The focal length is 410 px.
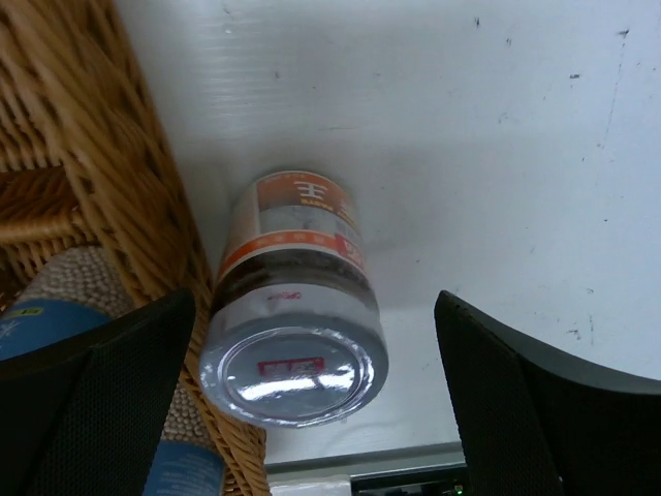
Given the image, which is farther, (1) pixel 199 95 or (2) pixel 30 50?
(1) pixel 199 95

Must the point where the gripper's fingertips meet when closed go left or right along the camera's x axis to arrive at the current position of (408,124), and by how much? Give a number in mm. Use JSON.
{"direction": "right", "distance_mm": 41}

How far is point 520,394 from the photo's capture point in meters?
0.082

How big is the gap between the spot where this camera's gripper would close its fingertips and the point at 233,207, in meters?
0.073

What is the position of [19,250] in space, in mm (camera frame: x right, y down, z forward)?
(-153, -2, 196)

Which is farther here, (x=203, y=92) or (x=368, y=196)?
(x=368, y=196)

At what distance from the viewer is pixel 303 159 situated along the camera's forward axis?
0.605 ft

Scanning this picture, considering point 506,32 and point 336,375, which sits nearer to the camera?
point 336,375

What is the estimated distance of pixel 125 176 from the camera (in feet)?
0.415

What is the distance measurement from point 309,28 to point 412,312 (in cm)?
16.6

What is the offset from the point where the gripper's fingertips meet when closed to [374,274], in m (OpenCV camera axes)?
(0.031, -0.005, 0.080)

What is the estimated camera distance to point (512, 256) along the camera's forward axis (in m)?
0.229

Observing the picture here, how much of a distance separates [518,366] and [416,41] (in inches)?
5.17

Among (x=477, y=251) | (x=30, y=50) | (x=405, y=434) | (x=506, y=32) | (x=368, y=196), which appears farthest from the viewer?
(x=405, y=434)

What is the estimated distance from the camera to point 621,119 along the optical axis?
0.184m

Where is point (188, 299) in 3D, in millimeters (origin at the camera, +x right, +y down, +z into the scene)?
(-51, 16, 145)

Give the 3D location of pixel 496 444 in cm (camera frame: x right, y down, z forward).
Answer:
(3.9, 4.5, 9.4)

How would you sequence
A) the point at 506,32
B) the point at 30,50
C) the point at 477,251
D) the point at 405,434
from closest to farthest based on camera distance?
the point at 30,50
the point at 506,32
the point at 477,251
the point at 405,434

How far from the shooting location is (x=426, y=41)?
0.159 meters

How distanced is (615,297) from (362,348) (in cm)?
21.6

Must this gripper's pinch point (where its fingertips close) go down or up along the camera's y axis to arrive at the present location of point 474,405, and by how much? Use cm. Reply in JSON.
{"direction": "down", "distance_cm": 2.4}

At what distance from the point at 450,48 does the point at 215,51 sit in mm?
93

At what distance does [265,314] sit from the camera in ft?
0.384

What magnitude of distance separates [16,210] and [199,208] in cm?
7.4

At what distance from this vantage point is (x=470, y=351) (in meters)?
0.110

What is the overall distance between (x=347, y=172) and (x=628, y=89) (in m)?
0.129

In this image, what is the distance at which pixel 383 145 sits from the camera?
7.21 inches
